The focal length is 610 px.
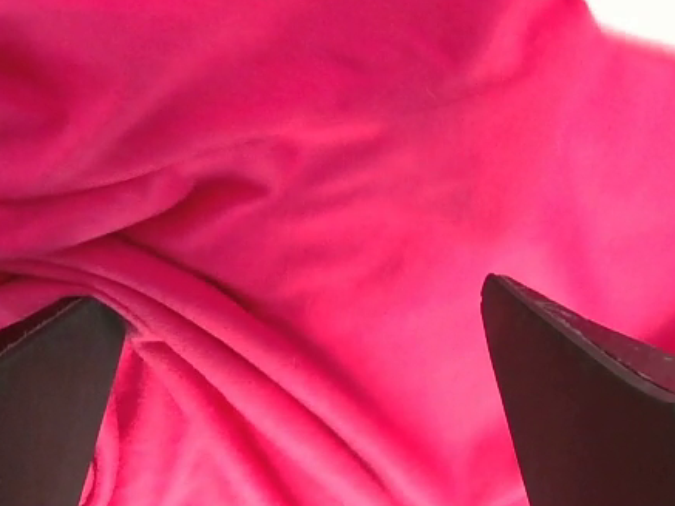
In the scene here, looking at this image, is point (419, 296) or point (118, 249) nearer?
point (118, 249)

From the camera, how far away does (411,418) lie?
0.626ft

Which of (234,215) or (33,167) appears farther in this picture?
(234,215)

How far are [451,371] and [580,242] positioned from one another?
2.08 inches

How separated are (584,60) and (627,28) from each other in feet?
0.040

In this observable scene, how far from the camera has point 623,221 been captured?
17.8cm

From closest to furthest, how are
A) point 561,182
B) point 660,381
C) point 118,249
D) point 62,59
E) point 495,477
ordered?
point 660,381 < point 62,59 < point 118,249 < point 561,182 < point 495,477

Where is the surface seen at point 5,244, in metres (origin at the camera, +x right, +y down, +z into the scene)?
(-0.069, -0.002, 0.122)

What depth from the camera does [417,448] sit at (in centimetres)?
19.7

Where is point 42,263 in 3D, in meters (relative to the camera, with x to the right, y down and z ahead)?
(-0.065, 0.002, 0.130)

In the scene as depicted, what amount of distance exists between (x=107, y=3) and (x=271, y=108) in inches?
1.49

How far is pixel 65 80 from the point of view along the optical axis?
0.116m

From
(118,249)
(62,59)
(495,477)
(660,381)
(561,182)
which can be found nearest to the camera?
(660,381)

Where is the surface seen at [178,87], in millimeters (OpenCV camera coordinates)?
(-32, -34, 120)

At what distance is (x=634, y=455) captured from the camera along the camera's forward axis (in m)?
0.084

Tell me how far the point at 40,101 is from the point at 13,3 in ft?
0.063

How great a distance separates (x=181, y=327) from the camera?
149mm

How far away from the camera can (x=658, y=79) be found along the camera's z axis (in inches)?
6.04

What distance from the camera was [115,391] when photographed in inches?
6.47

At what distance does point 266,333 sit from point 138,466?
59 mm

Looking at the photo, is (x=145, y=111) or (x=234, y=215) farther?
(x=234, y=215)

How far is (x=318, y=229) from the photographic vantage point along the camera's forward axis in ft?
0.484

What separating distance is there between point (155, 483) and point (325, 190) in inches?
4.04
